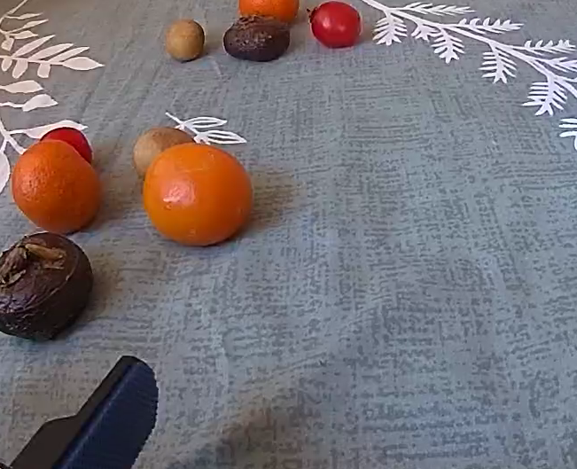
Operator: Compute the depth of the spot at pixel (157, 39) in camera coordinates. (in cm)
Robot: 35.9
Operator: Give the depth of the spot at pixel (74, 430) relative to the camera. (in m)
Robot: 0.087
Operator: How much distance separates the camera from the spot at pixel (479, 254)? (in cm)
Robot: 17.6
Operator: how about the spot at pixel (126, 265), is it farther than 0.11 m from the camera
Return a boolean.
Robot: True
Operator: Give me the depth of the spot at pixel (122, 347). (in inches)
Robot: 6.6
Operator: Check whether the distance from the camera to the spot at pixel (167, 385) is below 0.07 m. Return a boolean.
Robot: False
